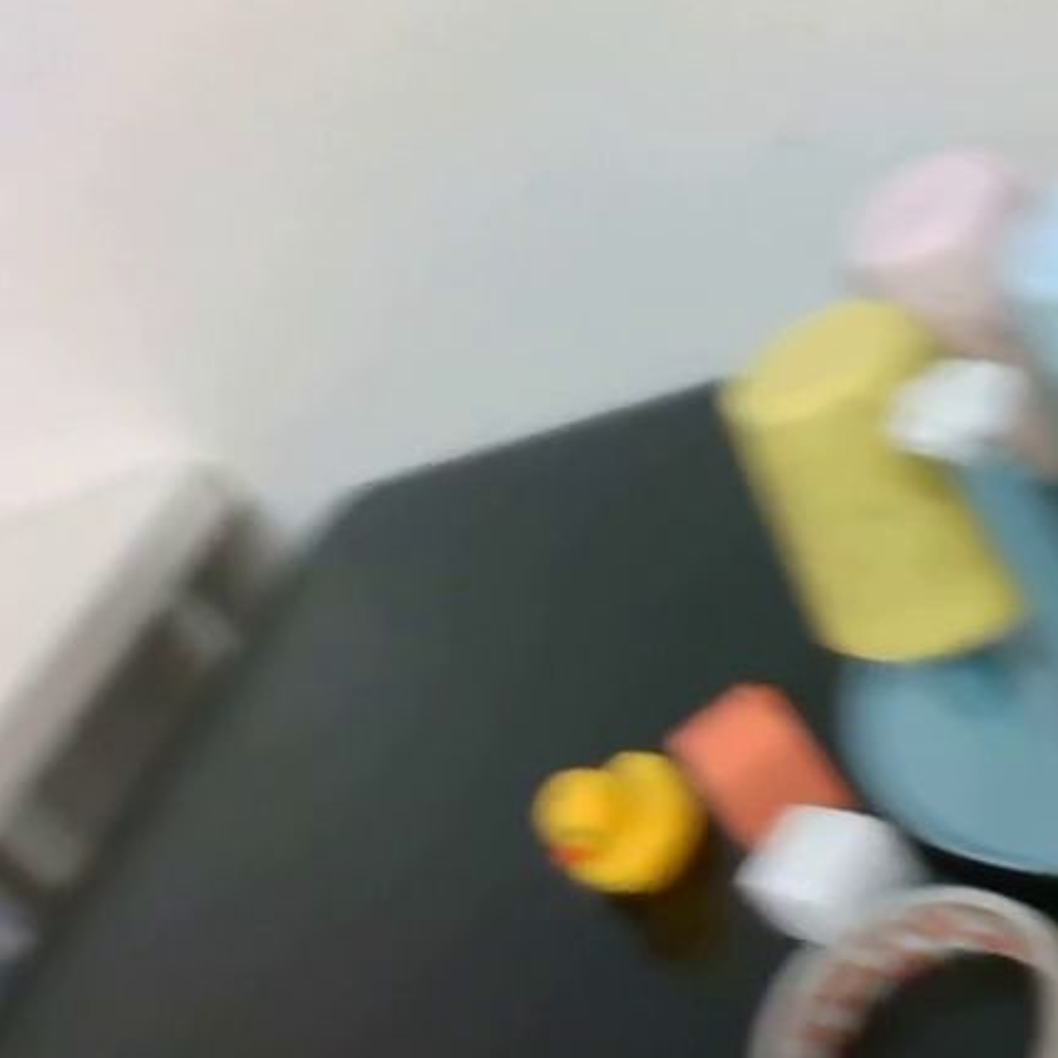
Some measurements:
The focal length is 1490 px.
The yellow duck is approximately 48 mm in width.
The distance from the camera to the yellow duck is 456 mm.
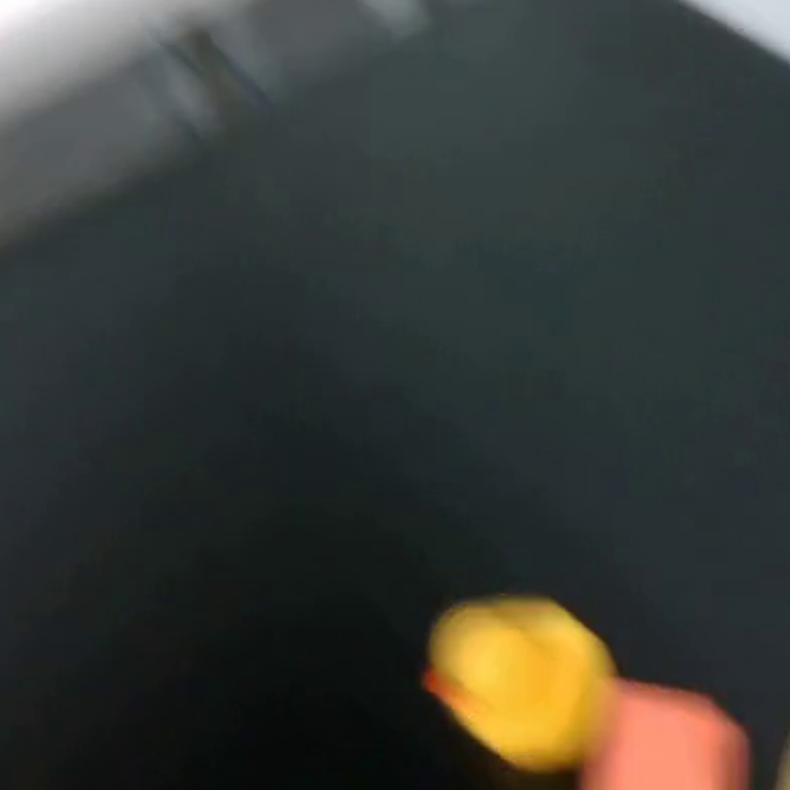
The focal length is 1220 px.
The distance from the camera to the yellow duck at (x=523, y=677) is 396 mm.
